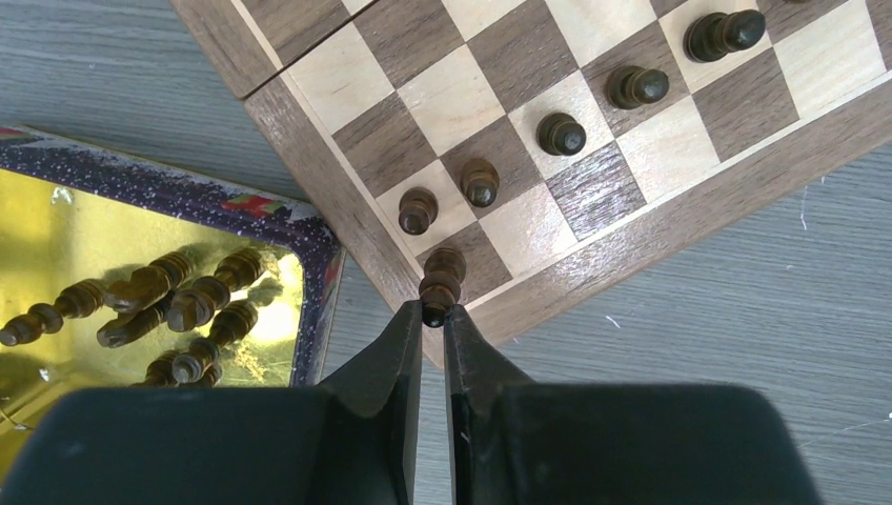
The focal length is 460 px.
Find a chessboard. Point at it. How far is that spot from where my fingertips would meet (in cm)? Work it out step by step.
Where the fingertips would meet: at (431, 313), depth ≈ 14.9 cm
Chessboard: at (425, 89), depth ≈ 17.0 cm
Ahead = object depth − fingertip depth = 17.0 − 14.9 = 2.1 cm
Right of the fingertips ≈ -0.3 cm
Down from the fingertips ≈ -8.1 cm
Distance = √(ahead² + right² + down²) = √(2.1² + (-0.3)² + (-8.1)²) = 8.4 cm
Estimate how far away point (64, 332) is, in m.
0.235
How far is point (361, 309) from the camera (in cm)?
22.8
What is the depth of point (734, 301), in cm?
21.8
